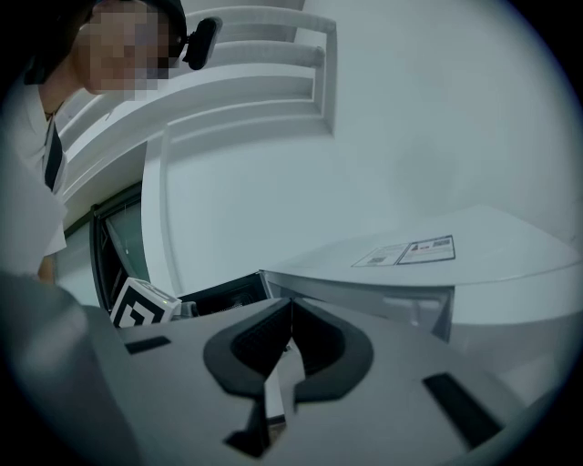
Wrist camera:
closer: the spot at pixel (241, 159) or the spot at pixel (412, 188)	spot at pixel (412, 188)
closer: the spot at pixel (215, 234) or the spot at pixel (271, 184)	spot at pixel (215, 234)
closer: the spot at pixel (345, 300) or the spot at pixel (191, 160)	spot at pixel (345, 300)
the spot at pixel (412, 220) z-depth (centimeters)	42.4
measured distance the spot at pixel (271, 184) to the spot at pixel (345, 300) (centimeters)	56.2
